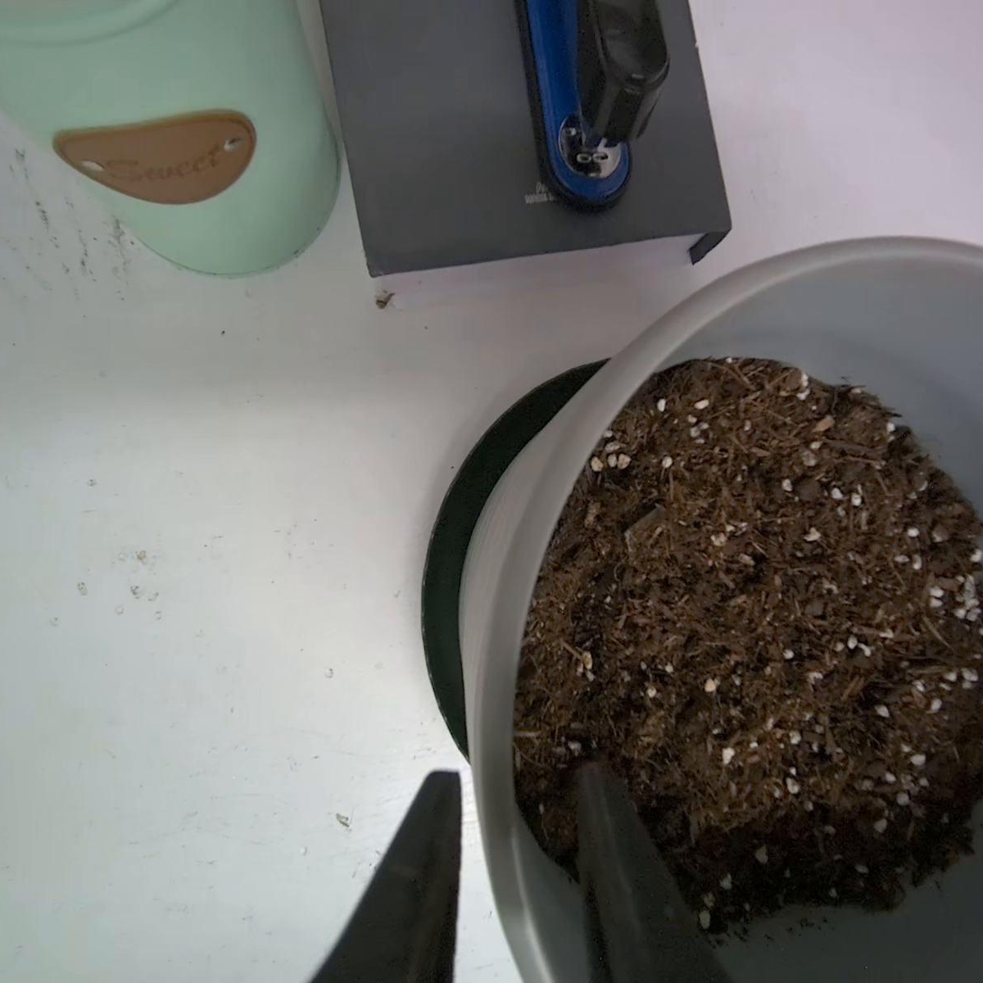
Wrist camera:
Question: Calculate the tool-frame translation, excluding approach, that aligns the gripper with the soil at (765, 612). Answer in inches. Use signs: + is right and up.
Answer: (3.2, -1.3)

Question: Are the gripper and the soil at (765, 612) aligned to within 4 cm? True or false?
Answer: False

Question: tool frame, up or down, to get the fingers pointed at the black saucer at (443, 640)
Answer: down

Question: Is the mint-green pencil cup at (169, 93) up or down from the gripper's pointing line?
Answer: up

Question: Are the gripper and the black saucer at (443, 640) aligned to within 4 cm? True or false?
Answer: False

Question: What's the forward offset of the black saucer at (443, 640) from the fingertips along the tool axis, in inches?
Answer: 5.4

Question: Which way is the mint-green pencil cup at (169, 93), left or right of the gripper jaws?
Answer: left

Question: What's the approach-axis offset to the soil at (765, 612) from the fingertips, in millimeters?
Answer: 87

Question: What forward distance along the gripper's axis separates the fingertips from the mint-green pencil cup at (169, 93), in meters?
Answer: 0.125

